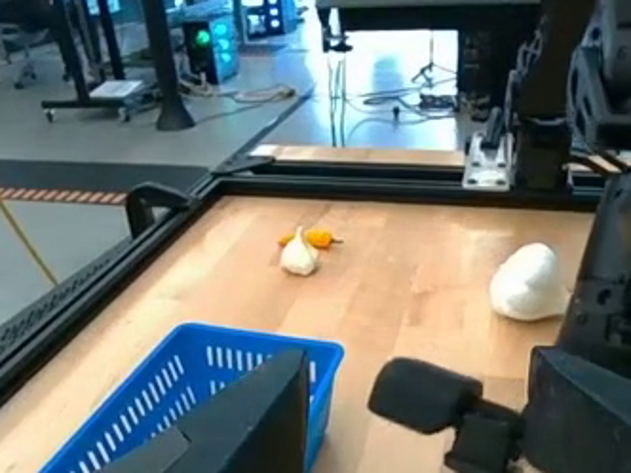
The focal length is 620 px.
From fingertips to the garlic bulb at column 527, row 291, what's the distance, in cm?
36.2 centimeters
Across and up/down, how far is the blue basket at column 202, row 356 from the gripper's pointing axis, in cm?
left 11.6 centimeters, down 12.6 centimeters
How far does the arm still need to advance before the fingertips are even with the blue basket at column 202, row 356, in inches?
10.1 inches
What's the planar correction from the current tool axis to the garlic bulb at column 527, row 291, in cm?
right 10.7 centimeters, down 10.9 centimeters
